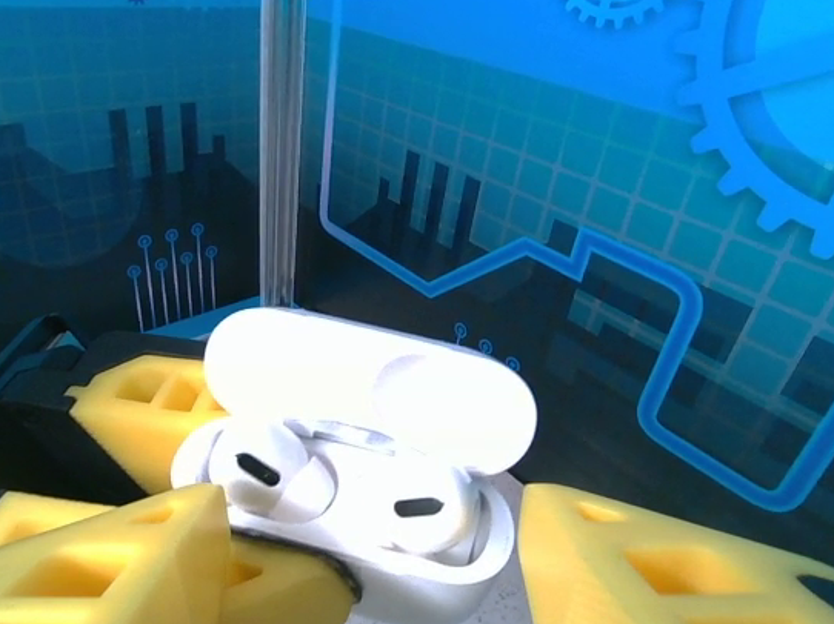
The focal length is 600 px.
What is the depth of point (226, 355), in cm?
10.9
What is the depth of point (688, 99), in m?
0.435
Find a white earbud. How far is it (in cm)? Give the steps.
Pixel: (266, 475)
Edges: (210, 453), (334, 488)
Span in pixels = √((334 - 210)² + (488 - 453)²) = 129 px
Actual span ≈ 2.2 cm
Depth = focal length · actual span / span in pixels = 600 · 2.2 / 129 = 10.2 cm
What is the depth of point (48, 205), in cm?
67.9
